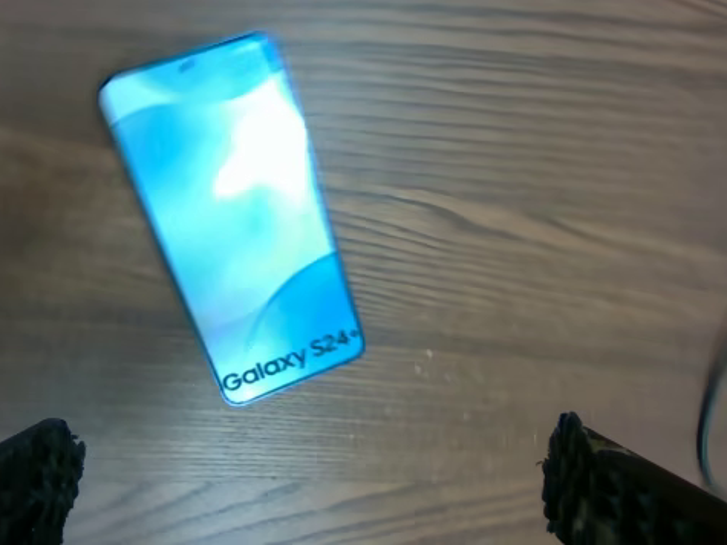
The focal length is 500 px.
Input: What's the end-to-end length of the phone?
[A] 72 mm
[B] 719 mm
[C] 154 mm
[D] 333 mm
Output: C
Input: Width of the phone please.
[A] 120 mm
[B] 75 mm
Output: B
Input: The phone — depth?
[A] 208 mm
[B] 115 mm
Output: A
